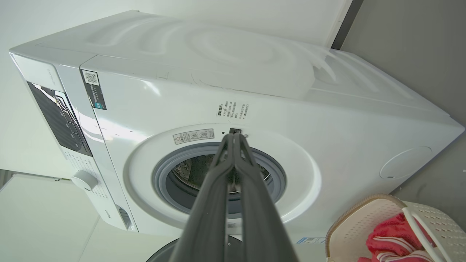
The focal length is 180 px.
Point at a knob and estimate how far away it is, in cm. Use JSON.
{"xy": [83, 179], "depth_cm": 41.0}
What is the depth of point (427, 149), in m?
0.358
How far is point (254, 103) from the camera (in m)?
0.283
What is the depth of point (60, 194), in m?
1.037
